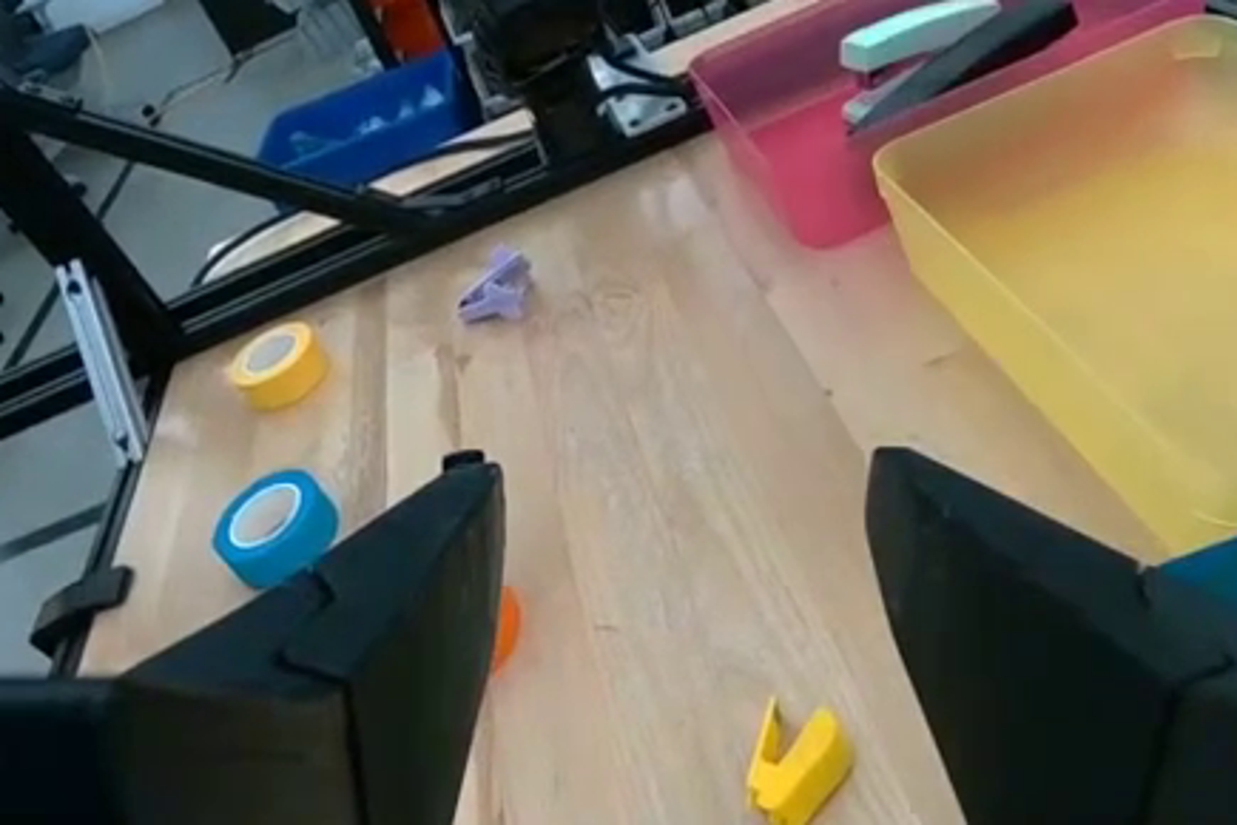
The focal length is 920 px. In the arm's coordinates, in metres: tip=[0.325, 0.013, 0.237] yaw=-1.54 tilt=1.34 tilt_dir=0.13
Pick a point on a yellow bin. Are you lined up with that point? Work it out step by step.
Yellow bin: pixel (1221, 300)
Where the gripper would land, going straight down: below the image
Error right in the image: about 0.190 m
Error up in the image: about 0.257 m
Image right, in the arm's axes = (cos(yaw), sin(yaw)) = (cos(-1.54), sin(-1.54)) = (0.031, -1.000)
Image up, in the arm's axes = (-sin(yaw), cos(yaw)) = (1.000, 0.031)
Move = error right * image right + error up * image up = 0.190 * (0.031, -1.000) + 0.257 * (1.000, 0.031) = (0.263, -0.182) m
Target = tip + move = (0.325, 0.013) + (0.263, -0.182) = (0.588, -0.169) m
Distance to move = sqrt(0.263^2 + (-0.182)^2) = 0.320 m
Lined up (within 0.02 m)? 0.320 >= 0.02, so no
